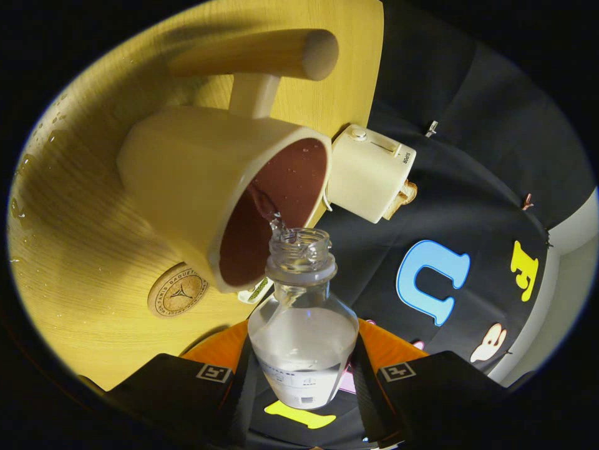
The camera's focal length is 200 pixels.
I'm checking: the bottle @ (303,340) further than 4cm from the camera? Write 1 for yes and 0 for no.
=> 1
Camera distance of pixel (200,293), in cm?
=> 23.3
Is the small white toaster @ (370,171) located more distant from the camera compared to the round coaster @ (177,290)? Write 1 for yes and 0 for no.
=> 1
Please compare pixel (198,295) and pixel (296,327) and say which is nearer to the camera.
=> pixel (296,327)
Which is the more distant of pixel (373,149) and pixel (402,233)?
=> pixel (402,233)
